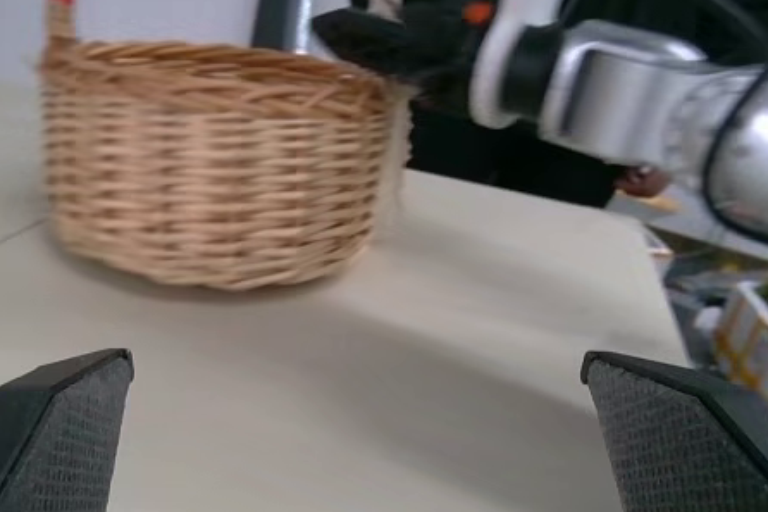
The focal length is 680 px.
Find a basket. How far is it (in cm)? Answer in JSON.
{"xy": [209, 166], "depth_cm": 31.6}
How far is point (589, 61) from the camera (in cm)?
29.8
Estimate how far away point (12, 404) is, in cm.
7.4
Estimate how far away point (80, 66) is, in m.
0.320
